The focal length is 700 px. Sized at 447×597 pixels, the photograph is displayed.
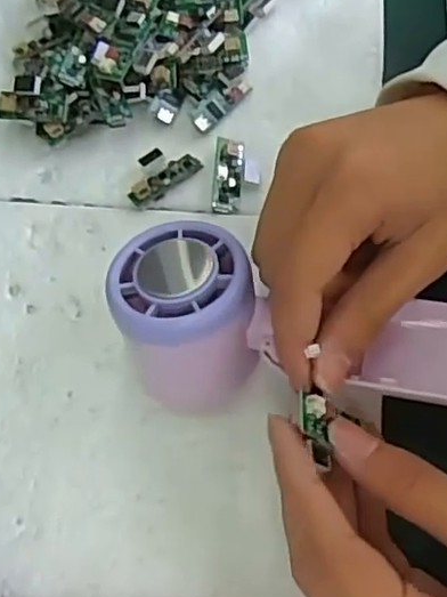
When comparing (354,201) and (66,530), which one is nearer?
(354,201)

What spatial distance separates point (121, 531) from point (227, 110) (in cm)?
20.8

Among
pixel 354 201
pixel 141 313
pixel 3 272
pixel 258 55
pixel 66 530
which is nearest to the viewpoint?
pixel 354 201

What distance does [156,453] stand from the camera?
30.2cm

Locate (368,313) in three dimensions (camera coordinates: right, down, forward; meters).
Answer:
(0.051, 0.005, 0.248)

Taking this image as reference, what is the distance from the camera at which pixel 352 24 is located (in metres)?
0.38

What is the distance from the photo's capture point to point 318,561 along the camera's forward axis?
223 mm

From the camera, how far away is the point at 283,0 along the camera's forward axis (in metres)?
0.39

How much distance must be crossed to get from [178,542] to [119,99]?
20.6cm

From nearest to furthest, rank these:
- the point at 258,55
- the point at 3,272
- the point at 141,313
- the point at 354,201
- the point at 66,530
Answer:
the point at 354,201
the point at 141,313
the point at 66,530
the point at 3,272
the point at 258,55

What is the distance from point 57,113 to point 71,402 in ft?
0.46

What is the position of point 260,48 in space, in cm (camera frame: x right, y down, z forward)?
(2.1, -13.8, 37.5)

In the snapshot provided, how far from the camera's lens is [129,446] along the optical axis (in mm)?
304

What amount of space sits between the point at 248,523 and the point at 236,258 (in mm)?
108

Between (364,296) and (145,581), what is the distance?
0.14 m

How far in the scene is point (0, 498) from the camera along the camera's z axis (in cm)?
30.2

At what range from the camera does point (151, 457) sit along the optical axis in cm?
30.2

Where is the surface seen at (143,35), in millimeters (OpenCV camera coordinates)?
(-40, -132, 342)

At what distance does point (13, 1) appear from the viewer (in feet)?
1.30

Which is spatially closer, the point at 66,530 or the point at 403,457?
the point at 403,457

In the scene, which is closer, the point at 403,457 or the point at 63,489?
the point at 403,457

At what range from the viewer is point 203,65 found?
0.35m

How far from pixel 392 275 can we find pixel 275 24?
198 millimetres
